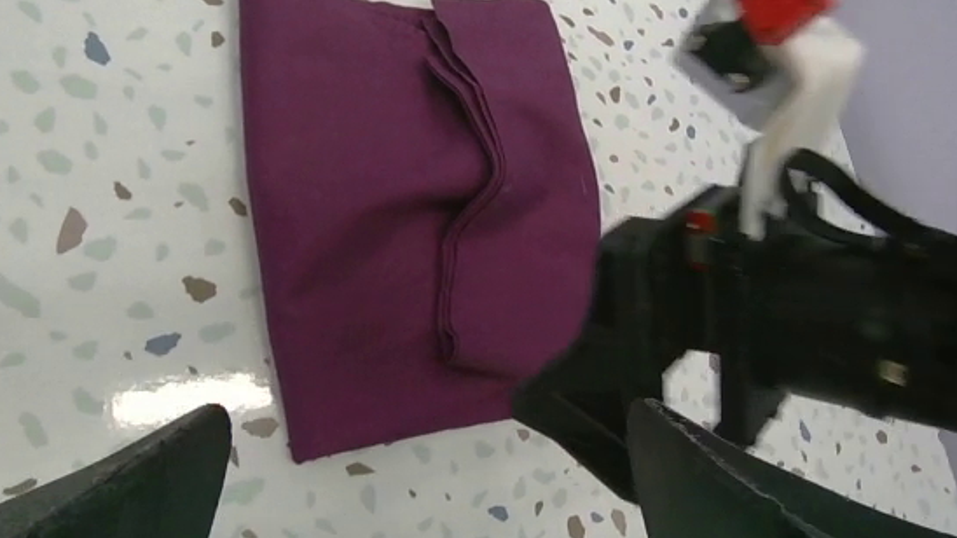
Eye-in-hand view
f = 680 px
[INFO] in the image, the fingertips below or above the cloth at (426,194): below
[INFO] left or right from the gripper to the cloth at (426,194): left
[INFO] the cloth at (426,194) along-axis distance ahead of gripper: 258 millimetres
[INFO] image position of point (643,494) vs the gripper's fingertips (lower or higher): lower
